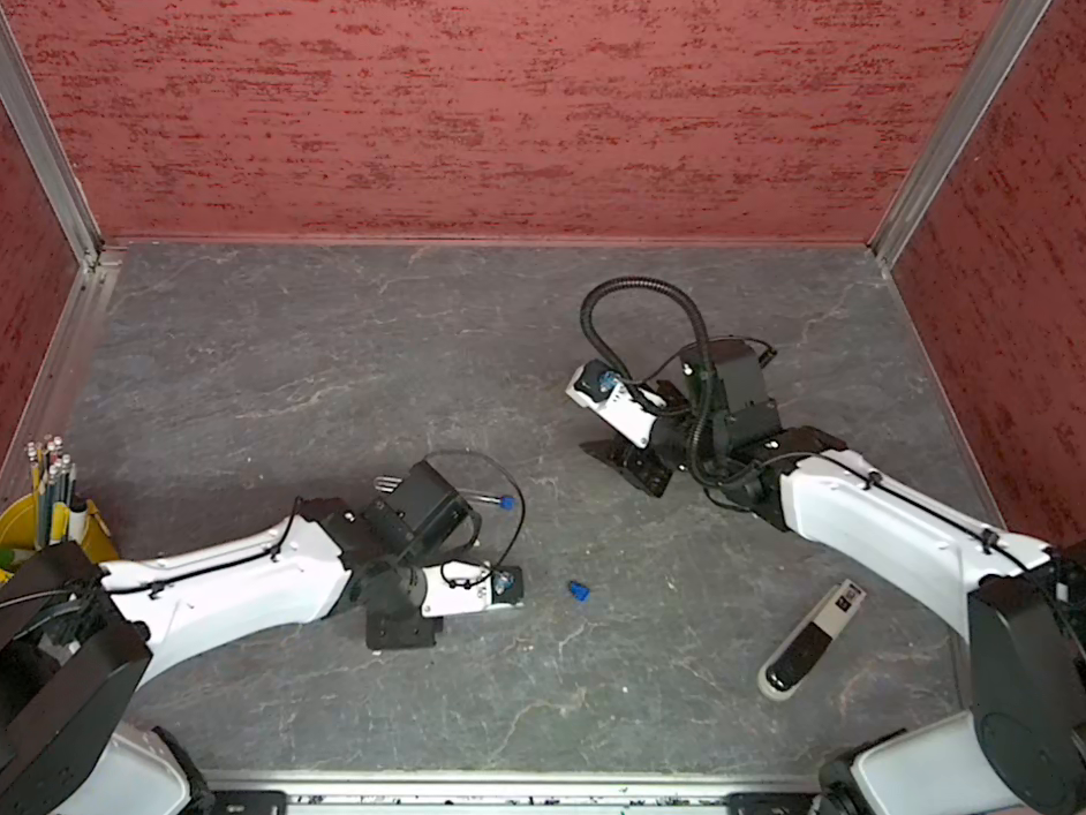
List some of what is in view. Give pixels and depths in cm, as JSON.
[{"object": "pens in cup", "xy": [53, 472], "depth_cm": 80.2}]
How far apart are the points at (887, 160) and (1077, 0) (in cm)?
29.3
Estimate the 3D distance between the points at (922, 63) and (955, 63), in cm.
4.3
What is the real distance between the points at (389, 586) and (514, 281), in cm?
61.2
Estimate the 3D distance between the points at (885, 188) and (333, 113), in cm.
78.2
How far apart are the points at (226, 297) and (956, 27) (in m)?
0.99
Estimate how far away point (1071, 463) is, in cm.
91.0
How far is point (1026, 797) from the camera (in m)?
0.47
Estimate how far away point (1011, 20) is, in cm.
95.9
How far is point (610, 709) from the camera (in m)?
0.83
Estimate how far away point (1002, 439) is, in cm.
102.3
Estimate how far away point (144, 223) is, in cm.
125.2
